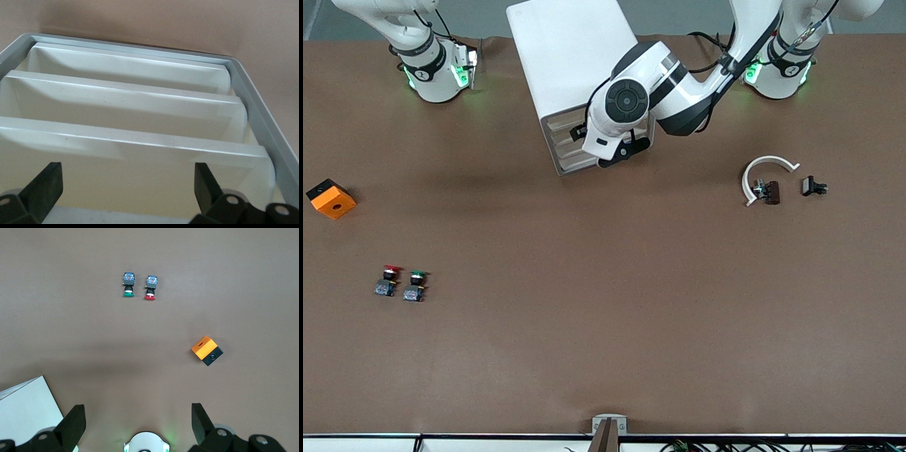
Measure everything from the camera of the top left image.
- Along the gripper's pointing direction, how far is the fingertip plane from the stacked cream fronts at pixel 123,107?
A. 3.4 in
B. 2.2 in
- A
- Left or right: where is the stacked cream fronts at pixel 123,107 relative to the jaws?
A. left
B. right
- A
